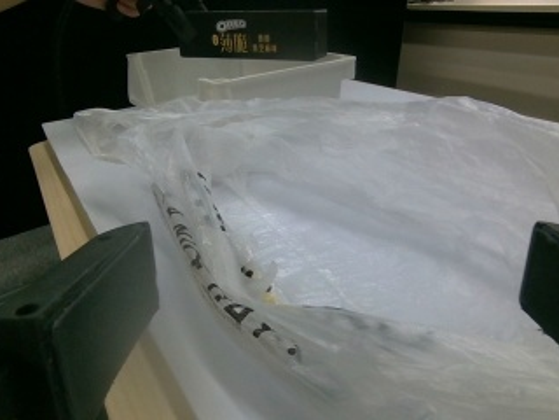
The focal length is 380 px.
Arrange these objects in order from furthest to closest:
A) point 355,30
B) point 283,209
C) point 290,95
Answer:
point 355,30 → point 290,95 → point 283,209

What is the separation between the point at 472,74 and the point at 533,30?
261 mm

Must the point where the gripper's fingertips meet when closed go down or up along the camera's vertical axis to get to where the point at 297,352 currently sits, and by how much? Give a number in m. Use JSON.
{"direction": "down", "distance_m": 0.048}

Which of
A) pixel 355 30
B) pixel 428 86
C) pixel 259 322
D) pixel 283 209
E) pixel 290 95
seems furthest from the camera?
pixel 428 86

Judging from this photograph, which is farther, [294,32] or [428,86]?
[428,86]

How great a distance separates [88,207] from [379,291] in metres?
0.255

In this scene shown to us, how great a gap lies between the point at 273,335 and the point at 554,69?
1.568 metres

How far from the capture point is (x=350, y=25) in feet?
3.915

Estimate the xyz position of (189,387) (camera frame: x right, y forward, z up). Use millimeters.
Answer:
(-41, 179, -82)

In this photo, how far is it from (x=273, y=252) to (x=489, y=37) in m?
1.556

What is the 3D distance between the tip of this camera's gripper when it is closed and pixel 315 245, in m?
0.153

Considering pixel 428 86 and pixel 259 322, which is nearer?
pixel 259 322

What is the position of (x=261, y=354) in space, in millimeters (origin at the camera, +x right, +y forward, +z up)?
(-7, 158, -60)

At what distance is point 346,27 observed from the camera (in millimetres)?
1189

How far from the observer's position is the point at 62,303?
0.198 ft

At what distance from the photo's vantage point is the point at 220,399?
0.564 ft

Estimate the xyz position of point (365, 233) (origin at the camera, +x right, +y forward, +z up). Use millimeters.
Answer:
(62, 269, -17)

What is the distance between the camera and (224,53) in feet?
1.556

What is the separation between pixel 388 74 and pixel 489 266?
4.167 ft

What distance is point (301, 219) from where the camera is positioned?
293mm

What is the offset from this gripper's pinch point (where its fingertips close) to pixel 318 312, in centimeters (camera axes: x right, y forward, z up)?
(0.1, 5.1, -3.7)

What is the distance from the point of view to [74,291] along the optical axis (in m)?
0.064

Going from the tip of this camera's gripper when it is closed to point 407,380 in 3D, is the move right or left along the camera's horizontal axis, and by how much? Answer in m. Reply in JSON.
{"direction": "right", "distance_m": 0.029}

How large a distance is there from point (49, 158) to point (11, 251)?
126.6cm

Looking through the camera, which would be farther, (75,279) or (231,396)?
(231,396)

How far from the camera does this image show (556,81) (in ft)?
4.161

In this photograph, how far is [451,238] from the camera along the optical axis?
255 mm
